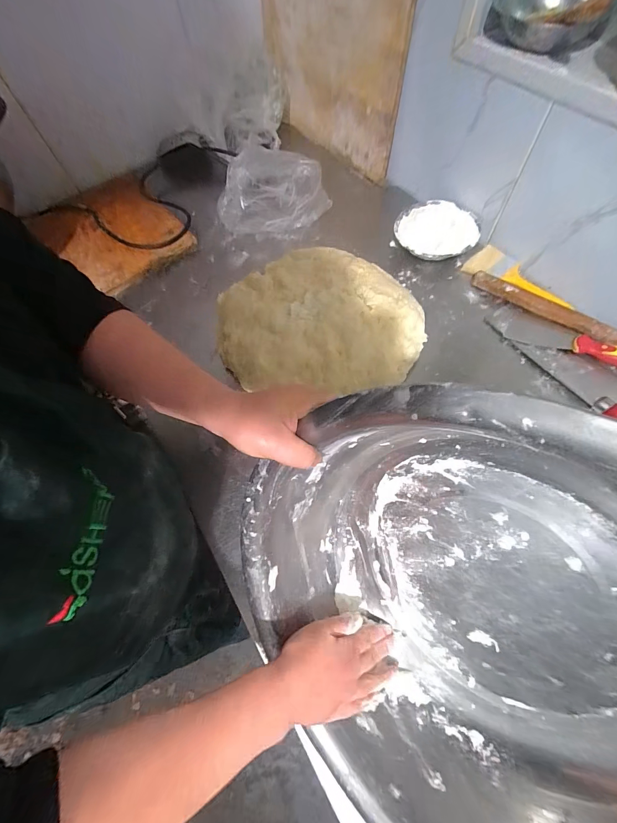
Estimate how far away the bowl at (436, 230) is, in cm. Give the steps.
Endpoints: (393, 230), (479, 230)
Real size ≈ 16.8 cm
Size in the image = 479 - 393 = 86 px
Focal length ≈ 330 px
Distance = focal length · real size / size in the image = 330 · 16.8 / 86 = 64.5 cm
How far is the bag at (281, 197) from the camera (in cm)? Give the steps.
Endpoints: (217, 204), (332, 204)
Real size ≈ 24.4 cm
Size in the image = 332 - 217 = 115 px
Distance = focal length · real size / size in the image = 330 · 24.4 / 115 = 70.0 cm
